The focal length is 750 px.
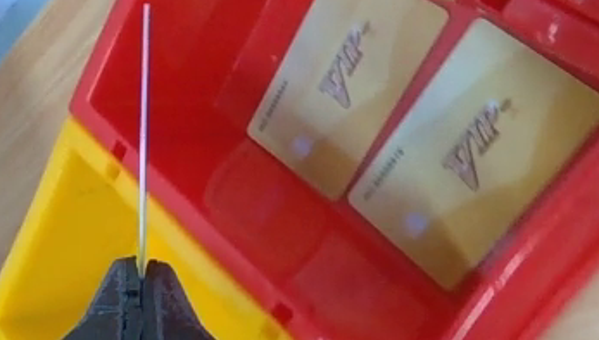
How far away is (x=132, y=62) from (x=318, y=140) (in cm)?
8.4

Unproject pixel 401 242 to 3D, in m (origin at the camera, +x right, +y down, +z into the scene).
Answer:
(0.037, 0.028, 0.298)

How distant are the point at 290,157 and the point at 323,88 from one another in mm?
33

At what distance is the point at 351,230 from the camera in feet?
0.983

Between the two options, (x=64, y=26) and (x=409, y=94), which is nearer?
(x=409, y=94)

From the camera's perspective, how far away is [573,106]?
26.4 cm

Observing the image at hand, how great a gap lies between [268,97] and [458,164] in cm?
8.6

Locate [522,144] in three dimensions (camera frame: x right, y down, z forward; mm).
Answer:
(73, -9, 274)

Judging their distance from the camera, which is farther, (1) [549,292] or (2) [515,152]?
(2) [515,152]

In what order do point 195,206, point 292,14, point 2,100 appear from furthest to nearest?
point 2,100 → point 292,14 → point 195,206

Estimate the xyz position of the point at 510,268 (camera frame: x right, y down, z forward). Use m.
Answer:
(0.060, 0.029, 0.234)

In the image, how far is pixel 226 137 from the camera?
1.057 ft

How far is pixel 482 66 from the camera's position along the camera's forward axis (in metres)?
0.278

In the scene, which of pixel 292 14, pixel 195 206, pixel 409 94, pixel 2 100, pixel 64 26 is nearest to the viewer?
pixel 195 206

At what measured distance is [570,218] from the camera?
228 mm

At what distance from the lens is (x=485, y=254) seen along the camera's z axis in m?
0.282

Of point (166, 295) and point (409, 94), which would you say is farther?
point (409, 94)

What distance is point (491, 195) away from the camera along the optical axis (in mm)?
280

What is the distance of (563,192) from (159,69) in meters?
0.157

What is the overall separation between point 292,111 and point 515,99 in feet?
0.294

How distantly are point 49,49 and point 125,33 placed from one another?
0.159 metres

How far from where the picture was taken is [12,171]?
43.5cm

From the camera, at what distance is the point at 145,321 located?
0.105 m
